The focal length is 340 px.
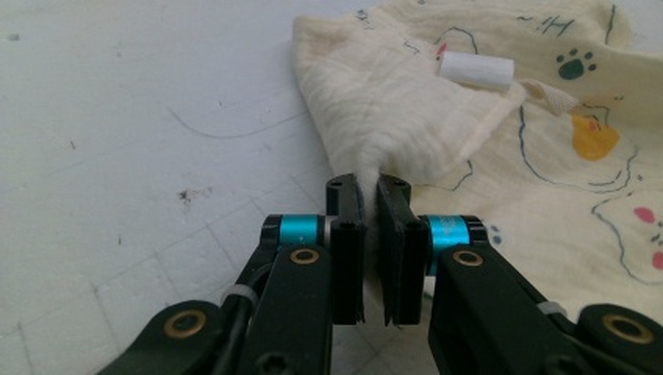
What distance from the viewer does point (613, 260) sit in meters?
0.126

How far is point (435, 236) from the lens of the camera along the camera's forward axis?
0.081m

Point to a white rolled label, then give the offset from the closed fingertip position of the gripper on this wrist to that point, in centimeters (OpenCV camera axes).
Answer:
[476, 69], offset (7.1, -7.3, 7.5)

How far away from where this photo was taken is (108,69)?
181 millimetres

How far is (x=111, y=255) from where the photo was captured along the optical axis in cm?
11.7

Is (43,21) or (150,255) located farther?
(43,21)

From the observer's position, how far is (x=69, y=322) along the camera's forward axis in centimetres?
10.2

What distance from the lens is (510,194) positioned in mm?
150

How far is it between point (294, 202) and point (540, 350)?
0.103m

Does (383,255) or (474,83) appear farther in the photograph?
(474,83)

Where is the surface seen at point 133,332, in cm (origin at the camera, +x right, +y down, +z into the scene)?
(-6.1, 4.4, 10.3)

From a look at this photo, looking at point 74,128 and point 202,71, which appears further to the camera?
point 202,71

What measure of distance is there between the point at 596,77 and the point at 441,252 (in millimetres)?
188

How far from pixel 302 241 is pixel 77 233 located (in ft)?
0.302

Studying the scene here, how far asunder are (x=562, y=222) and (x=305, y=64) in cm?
14.8

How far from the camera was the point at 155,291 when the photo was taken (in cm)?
11.1

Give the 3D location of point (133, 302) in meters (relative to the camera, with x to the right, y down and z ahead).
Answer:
(-0.064, 0.037, 0.108)

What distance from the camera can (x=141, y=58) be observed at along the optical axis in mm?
190
